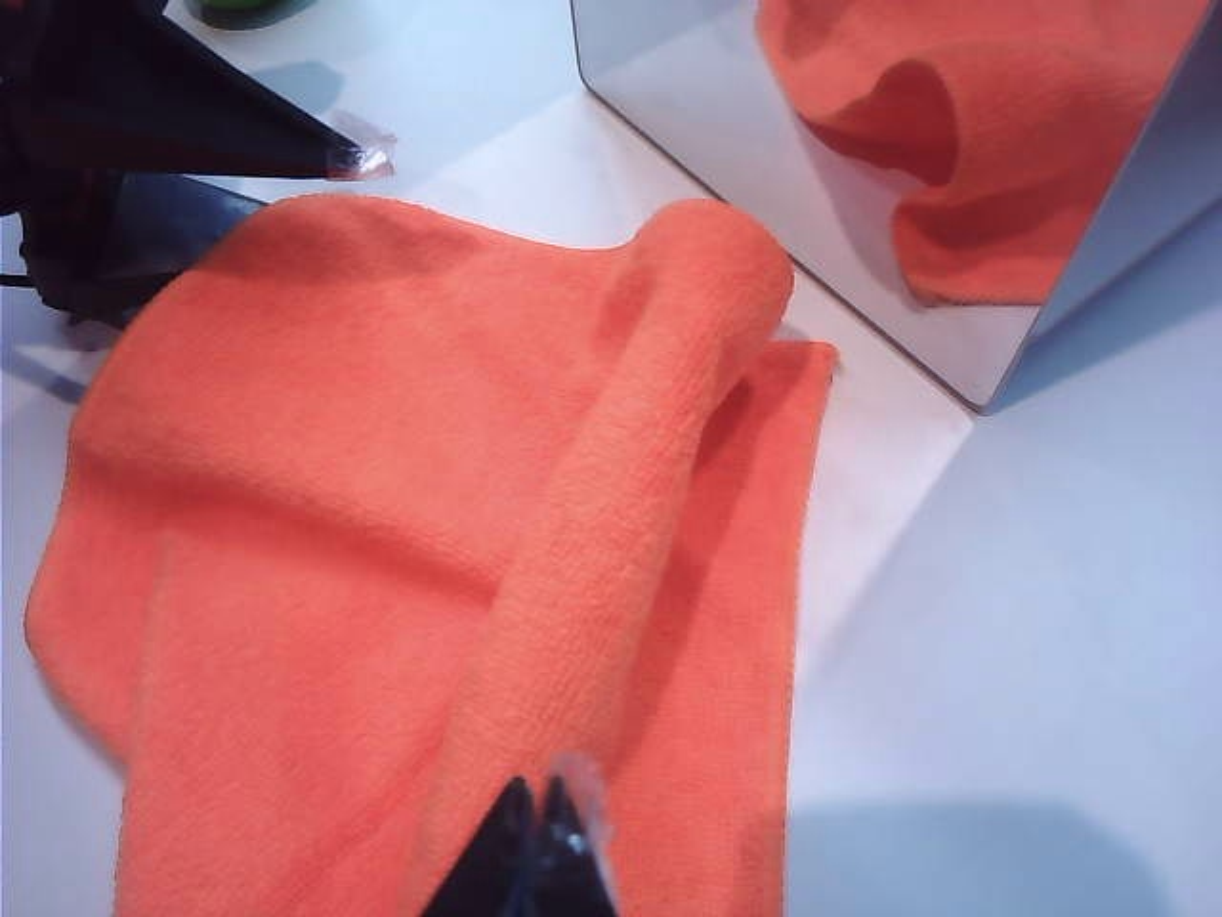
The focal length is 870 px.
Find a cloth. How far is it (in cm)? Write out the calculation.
Pixel: (434, 495)
Opposite edges: (47, 554), (795, 562)
Size in the image = sqrt((795 - 47)^2 + (562 - 554)^2) = 748 px
True size ≈ 21.7 cm
Depth = focal length * true size / size in the image = 870 * 21.7 / 748 = 25.2 cm
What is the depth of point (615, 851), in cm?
20.5
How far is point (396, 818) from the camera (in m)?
0.214
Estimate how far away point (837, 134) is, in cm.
22.6
